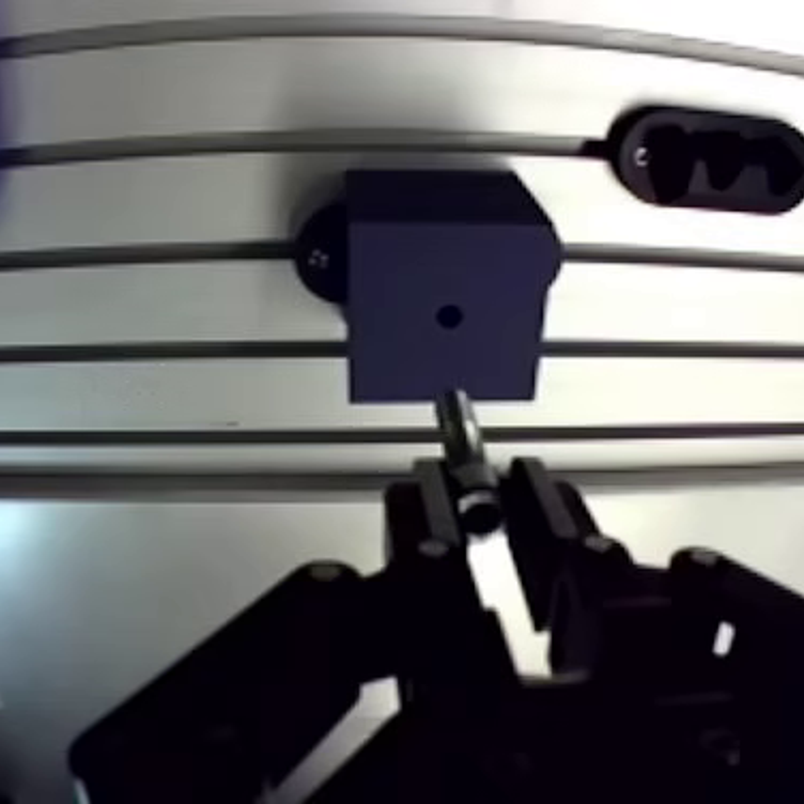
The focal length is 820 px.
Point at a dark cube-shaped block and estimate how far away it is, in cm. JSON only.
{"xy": [456, 249], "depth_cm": 28.7}
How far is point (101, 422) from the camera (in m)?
0.407
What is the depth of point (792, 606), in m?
0.114
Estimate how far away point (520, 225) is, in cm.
28.3
